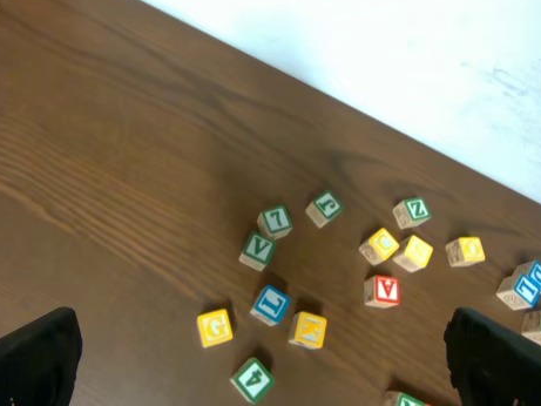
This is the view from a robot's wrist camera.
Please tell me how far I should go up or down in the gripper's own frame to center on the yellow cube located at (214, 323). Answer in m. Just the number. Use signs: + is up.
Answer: -0.21
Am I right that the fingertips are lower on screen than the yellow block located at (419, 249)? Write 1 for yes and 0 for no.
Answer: 1
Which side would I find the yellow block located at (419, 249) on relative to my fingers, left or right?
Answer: right
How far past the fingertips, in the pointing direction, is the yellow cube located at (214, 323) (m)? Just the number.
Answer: 0.22
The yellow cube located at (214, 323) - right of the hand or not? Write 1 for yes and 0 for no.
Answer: 0
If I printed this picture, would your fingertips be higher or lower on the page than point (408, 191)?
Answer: lower
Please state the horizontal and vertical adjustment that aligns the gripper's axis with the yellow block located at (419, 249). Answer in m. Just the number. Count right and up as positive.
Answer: 0.19, -0.19
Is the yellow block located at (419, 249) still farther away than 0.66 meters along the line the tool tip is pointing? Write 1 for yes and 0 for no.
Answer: 0
